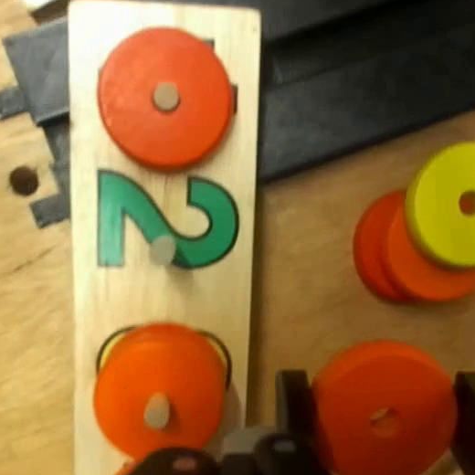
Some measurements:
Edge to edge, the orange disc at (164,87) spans 3.6 centimetres.
